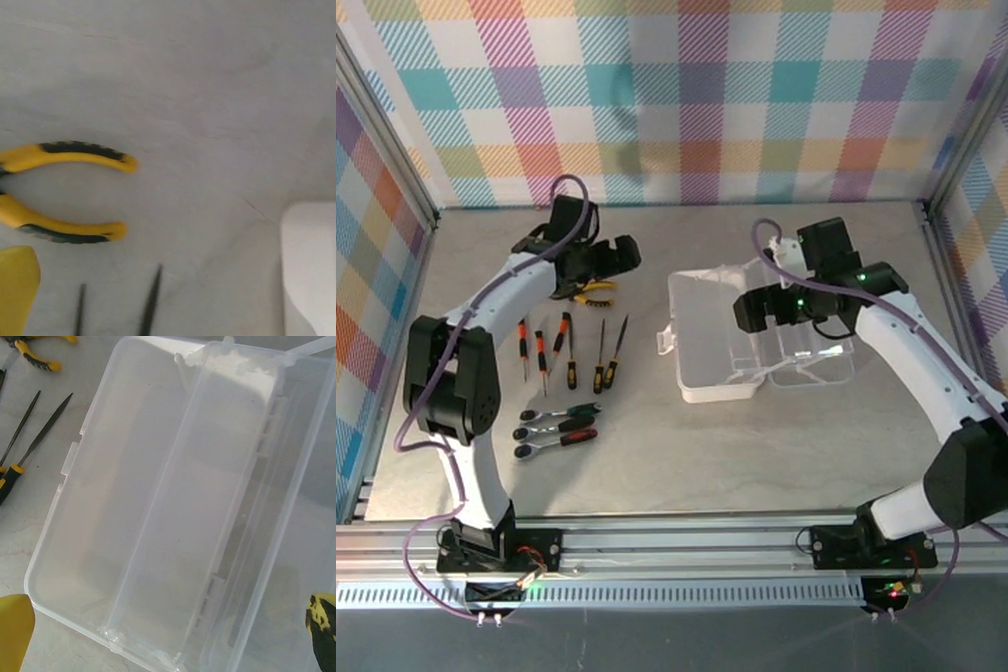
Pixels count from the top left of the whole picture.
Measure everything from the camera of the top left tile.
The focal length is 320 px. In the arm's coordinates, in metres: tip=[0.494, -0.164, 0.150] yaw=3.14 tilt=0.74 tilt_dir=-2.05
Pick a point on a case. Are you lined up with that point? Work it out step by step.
Case: at (312, 264)
Going straight down, the gripper lands at: (124, 232)
Gap right in the picture ~ 0.128 m
Gap up in the picture ~ -0.025 m
Picture right, in the arm's axes = (cos(yaw), sin(yaw)) = (cos(3.14), sin(3.14)) = (-1.000, 0.002)
Picture up, in the arm's axes = (-sin(yaw), cos(yaw)) = (-0.002, -1.000)
Move = gap right * picture right + gap up * picture up = 0.128 * (-1.000, 0.002) + (-0.025) * (-0.002, -1.000) = (-0.128, 0.025) m
Target = tip + move = (0.494, -0.164) + (-0.128, 0.025) = (0.366, -0.139) m
Length of the move = sqrt((-0.128)**2 + 0.025**2) = 0.130 m
Lined up (within 0.02 m)? 0.130 >= 0.02, so no
